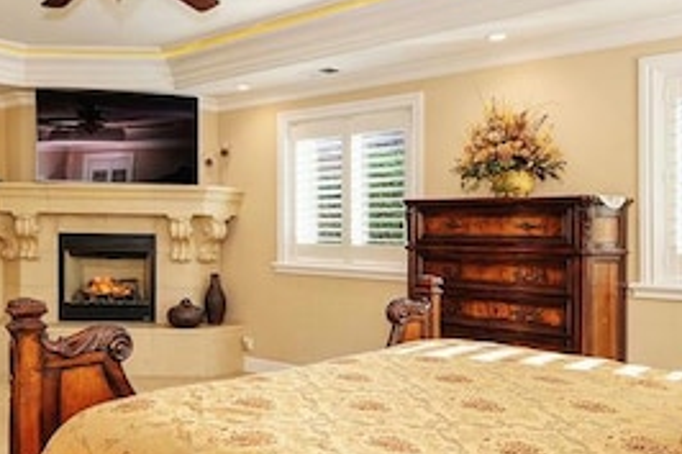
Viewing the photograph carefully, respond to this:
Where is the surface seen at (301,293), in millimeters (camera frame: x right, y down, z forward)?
(-361, 543, 6047)

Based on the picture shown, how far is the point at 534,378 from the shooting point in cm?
246

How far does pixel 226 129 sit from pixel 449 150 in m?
2.21

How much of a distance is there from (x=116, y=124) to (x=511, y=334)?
3676mm

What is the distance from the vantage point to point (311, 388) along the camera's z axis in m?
2.17

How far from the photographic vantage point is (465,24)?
4474 mm

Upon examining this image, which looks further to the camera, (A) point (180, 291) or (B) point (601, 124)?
(A) point (180, 291)

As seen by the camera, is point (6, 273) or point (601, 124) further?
point (6, 273)

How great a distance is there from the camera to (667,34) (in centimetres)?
447

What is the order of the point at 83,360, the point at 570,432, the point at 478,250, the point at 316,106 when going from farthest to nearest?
1. the point at 316,106
2. the point at 478,250
3. the point at 83,360
4. the point at 570,432

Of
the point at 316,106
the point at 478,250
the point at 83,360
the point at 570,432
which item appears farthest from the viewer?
the point at 316,106

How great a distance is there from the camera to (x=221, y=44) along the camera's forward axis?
5.61 metres

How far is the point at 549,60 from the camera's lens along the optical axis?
16.0 ft

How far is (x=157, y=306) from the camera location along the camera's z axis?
20.8ft

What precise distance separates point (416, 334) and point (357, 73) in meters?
2.81

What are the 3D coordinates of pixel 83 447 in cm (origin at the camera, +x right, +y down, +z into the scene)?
(-66, 56, 178)

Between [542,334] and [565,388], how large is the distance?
1956mm

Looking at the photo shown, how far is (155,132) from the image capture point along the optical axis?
244 inches

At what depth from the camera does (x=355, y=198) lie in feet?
19.1

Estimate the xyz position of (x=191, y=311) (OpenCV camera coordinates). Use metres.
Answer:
(-1.28, 0.71, 6.05)

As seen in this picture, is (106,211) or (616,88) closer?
(616,88)

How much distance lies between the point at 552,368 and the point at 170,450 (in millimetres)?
1483

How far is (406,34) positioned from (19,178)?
364 cm
